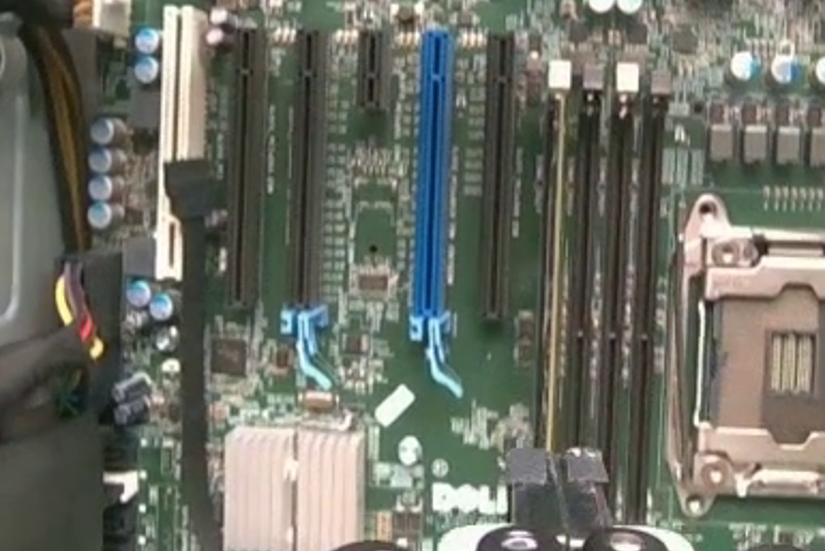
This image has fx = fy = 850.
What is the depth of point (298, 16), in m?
0.276
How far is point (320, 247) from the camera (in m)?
0.276
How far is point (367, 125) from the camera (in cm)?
27.6
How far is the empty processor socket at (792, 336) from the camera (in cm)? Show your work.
Real span ≈ 8.4 cm
Endpoints: (785, 498), (798, 233)
Span in the image = √((798 - 785)² + (498 - 233)²) = 265 px
Depth = focal length · real span / span in the image = 850 · 8.4 / 265 = 26.9 cm
